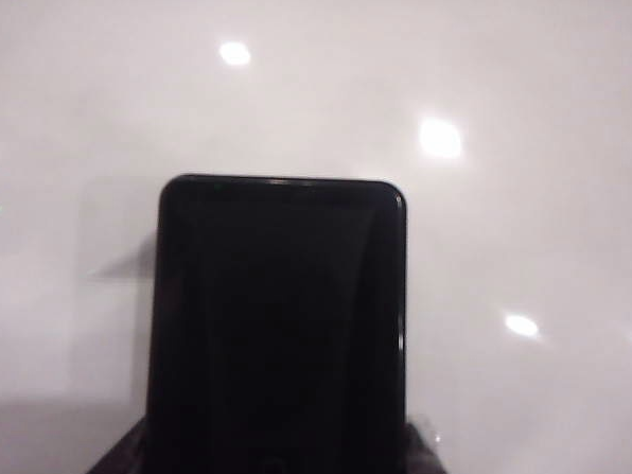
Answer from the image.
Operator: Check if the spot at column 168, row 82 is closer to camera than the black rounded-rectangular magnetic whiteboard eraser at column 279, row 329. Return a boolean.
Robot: False
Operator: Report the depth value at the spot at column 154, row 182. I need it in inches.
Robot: 4.9
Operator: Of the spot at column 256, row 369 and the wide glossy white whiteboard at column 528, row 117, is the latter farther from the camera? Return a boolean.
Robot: True
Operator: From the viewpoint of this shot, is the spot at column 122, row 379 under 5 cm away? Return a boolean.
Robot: False
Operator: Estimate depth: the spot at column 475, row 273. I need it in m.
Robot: 0.127
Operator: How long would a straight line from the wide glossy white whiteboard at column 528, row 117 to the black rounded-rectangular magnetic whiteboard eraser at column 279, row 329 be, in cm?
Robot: 9.2
